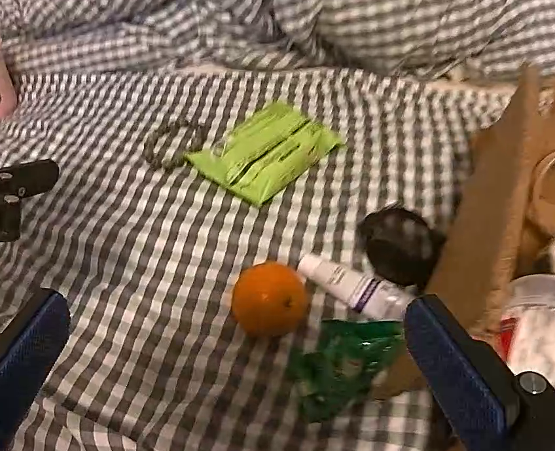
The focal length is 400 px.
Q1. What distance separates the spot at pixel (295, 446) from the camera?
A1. 9.3 in

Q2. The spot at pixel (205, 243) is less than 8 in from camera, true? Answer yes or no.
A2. no

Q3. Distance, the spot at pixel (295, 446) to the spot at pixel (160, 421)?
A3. 3.6 in

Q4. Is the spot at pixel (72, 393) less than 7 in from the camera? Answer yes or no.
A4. no

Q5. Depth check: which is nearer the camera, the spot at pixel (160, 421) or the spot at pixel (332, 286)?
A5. the spot at pixel (160, 421)

